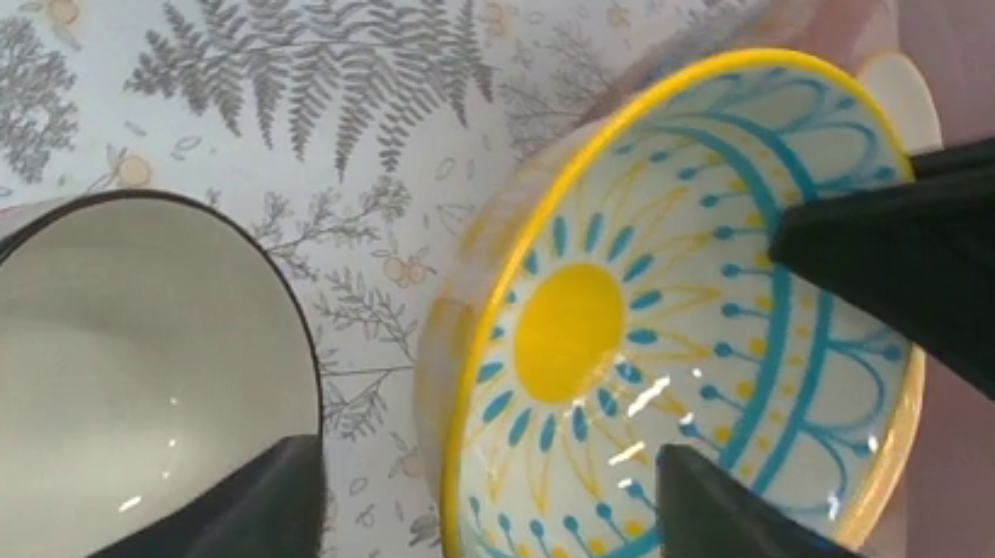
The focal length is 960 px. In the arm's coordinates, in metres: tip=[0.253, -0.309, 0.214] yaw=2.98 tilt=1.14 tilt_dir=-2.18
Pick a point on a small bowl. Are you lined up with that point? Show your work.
Small bowl: pixel (69, 365)
Going straight down, the gripper lands at: (74, 445)
Error right in the picture ≈ -0.005 m
Error up in the picture ≈ 0.024 m
Picture right, in the arm's axes = (cos(yaw), sin(yaw)) = (cos(2.98), sin(2.98)) = (-0.987, 0.161)
Picture up, in the arm's axes = (-sin(yaw), cos(yaw)) = (-0.161, -0.987)
Move = error right × picture right + error up × picture up = -0.005 × (-0.987, 0.161) + 0.024 × (-0.161, -0.987) = (0.001, -0.024) m
New position = tip + move = (0.253, -0.309) + (0.001, -0.024) = (0.254, -0.333) m
Length of the move = √(0.001² + (-0.024)²) = 0.024 m
Lined up (within 0.02 m)? 0.024 ≥ 0.02, so no
